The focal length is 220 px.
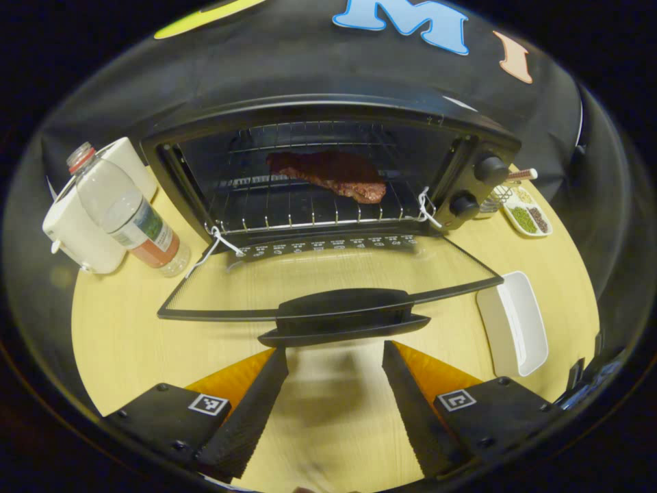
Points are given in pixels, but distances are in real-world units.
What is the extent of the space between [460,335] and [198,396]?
26.3 centimetres

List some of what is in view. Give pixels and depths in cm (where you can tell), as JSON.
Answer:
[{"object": "water bottle", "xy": [126, 212]}, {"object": "black electric oven", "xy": [480, 148], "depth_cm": 13.8}, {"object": "empty white tray", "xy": [514, 322]}, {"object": "wire rack", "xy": [274, 205]}, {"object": "white appliance", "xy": [85, 219]}]

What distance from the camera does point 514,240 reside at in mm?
287

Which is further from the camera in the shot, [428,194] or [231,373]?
[428,194]

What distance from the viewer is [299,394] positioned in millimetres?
169

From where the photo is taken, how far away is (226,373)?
9.5 centimetres

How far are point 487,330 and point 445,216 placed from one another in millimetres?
174

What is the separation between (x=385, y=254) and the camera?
25.7 centimetres

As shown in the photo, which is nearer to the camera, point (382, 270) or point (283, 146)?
point (382, 270)

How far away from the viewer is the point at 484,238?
0.938 feet

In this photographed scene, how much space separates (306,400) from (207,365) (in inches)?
4.50

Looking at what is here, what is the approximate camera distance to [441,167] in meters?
0.182

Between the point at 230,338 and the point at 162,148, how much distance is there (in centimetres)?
21.5

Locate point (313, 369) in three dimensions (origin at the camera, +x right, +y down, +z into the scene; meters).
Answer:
(-0.015, 0.138, 0.186)

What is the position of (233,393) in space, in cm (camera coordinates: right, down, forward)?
(-4.7, 8.0, 7.6)

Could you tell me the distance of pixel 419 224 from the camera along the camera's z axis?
24.4cm

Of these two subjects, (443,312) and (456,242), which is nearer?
(443,312)

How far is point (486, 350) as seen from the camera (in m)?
0.194
